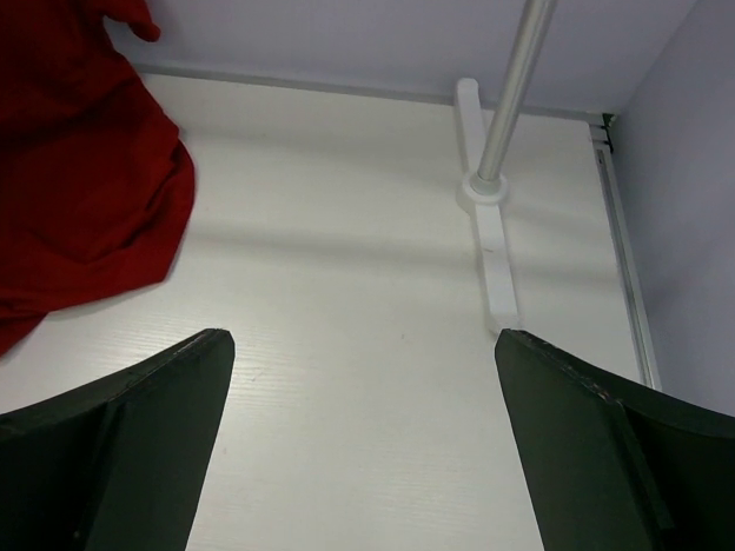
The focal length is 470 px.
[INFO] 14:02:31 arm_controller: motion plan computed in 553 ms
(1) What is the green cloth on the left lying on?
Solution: The cloth is red, on a white surface.
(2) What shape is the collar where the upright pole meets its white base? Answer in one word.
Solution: Round
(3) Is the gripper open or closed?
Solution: The gripper is open.
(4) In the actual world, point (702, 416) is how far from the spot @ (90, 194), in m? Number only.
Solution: 0.599
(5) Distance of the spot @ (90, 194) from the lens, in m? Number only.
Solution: 0.527
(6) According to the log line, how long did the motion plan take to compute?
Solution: The motion plan took 553 ms to compute.
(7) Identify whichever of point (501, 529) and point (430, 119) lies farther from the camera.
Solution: point (430, 119)
